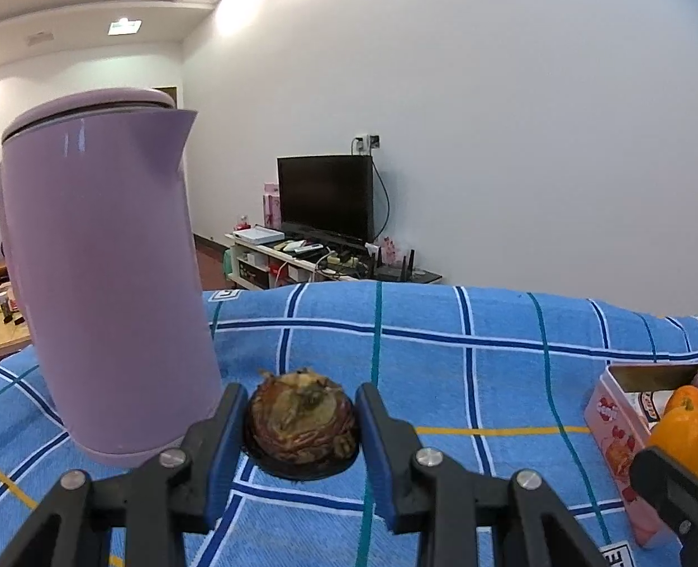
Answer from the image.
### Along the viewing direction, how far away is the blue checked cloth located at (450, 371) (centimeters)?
Approx. 26.1 centimeters.

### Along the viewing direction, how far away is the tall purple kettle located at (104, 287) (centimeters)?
Approx. 14.4 centimeters.

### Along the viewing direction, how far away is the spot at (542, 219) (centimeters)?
Approx. 119.4 centimeters.

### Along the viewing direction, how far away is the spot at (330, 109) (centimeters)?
Approx. 187.0 centimeters.

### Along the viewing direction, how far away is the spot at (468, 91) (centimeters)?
Approx. 126.5 centimeters.

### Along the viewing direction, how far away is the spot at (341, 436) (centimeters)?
Approx. 9.9 centimeters.

